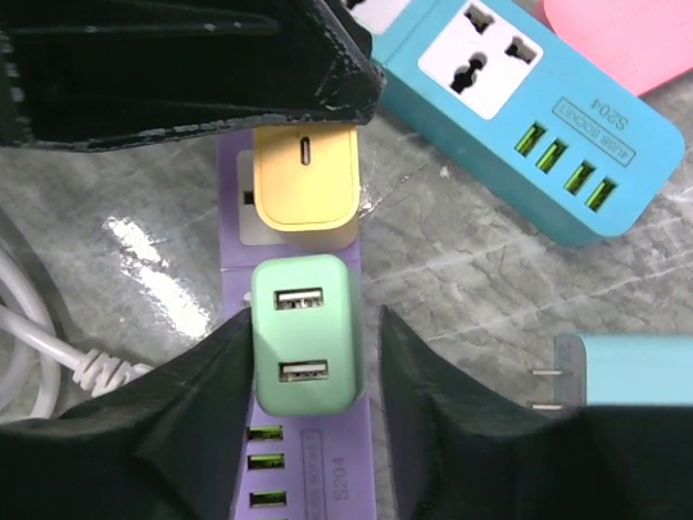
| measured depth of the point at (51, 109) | 95mm |
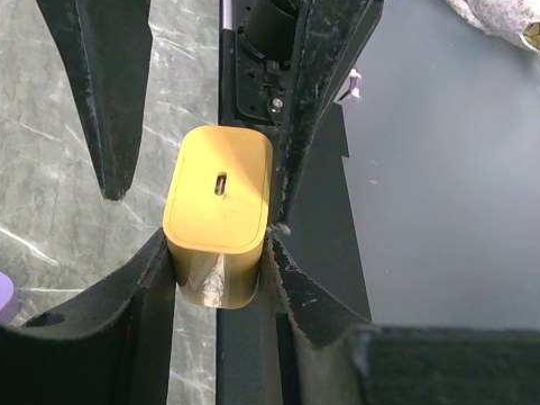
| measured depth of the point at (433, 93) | 527mm |
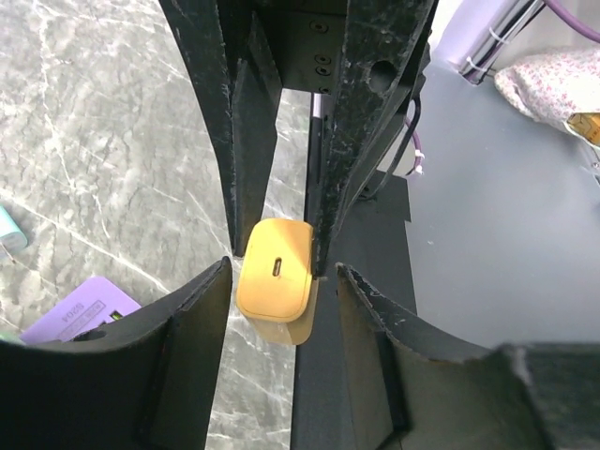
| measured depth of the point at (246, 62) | 117mm |
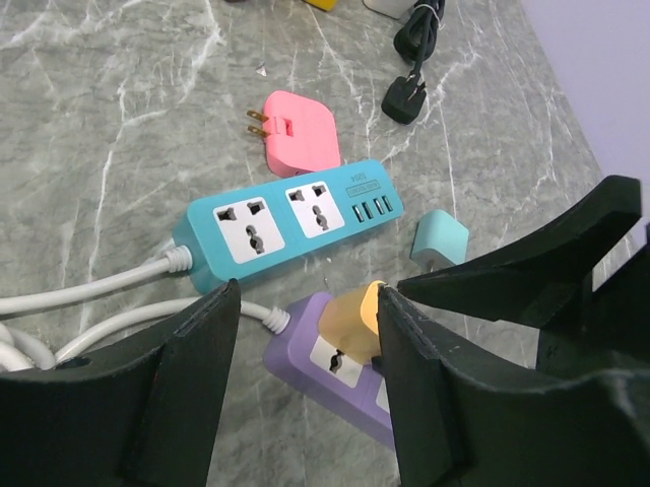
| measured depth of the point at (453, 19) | 539mm |
